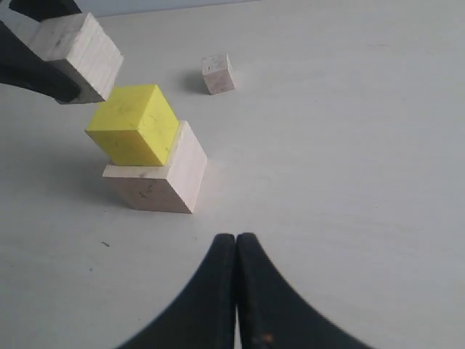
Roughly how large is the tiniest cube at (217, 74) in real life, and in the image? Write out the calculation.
Physical span ≈ 5.5 cm
Endpoints: (213, 55), (221, 92)
Span in the image = √((221 - 213)² + (92 - 55)²) = 38 px
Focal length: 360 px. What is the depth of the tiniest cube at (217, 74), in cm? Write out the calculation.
Depth = focal length · physical span / span in the image = 360 · 5.5 / 38 = 52.1 cm
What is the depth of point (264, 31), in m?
0.601
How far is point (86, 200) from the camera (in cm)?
49.4
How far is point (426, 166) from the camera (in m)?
0.385
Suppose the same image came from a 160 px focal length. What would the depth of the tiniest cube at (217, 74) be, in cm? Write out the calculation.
Depth = focal length · physical span / span in the image = 160 · 5.5 / 38 = 23.2 cm
